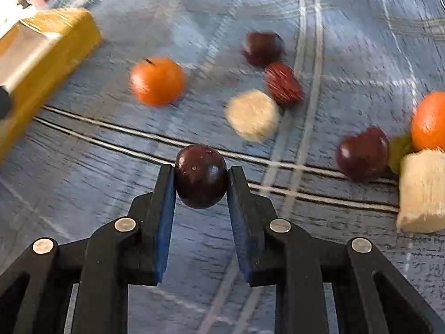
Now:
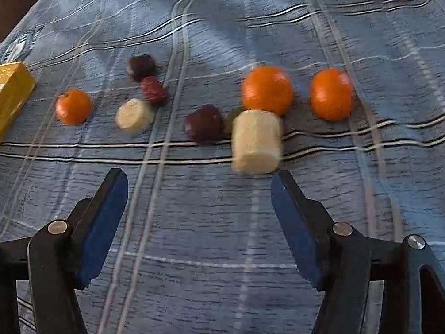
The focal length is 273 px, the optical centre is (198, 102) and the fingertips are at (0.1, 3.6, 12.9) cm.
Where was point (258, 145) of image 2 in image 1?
[444, 203]
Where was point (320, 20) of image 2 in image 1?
out of view
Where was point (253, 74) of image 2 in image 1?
[433, 99]
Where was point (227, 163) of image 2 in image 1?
[382, 213]
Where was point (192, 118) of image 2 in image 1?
[353, 142]
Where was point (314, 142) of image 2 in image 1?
out of view
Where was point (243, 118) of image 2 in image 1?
[423, 160]
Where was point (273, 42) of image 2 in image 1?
[424, 58]
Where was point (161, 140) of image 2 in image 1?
[291, 159]
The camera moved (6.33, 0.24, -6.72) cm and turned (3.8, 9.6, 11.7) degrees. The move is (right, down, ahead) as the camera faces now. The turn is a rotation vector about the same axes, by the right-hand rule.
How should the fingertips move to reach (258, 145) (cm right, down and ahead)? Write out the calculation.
Same point in image 1: (444, 203)
Lens distortion: too large to triangulate
Depth ~ 15.8 cm
Right of the camera = (x - centre x) * depth / focal length = (258 - 198) * 15.8 / 273 = 3.5 cm
Down from the camera = (y - centre y) * depth / focal length = (145 - 102) * 15.8 / 273 = 2.5 cm
From the fingertips = (right, down, depth) - fingertips = (3.5, 2.5, 15.8) - (0.1, 3.6, 12.9) = (3.4, -1.1, 2.9) cm
Between the fingers? no
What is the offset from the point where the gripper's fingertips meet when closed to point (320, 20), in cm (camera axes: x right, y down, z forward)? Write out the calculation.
Same point in image 1: out of view, so can't triangulate
Depth ~ 24.4 cm
Right of the camera ~ 12.2 cm
Down from the camera ~ -8.2 cm
From the fingertips = (right, down, depth) - fingertips = (12.2, -8.2, 24.4) - (0.1, 3.6, 12.9) = (12.1, -11.8, 11.5) cm
Between the fingers? no
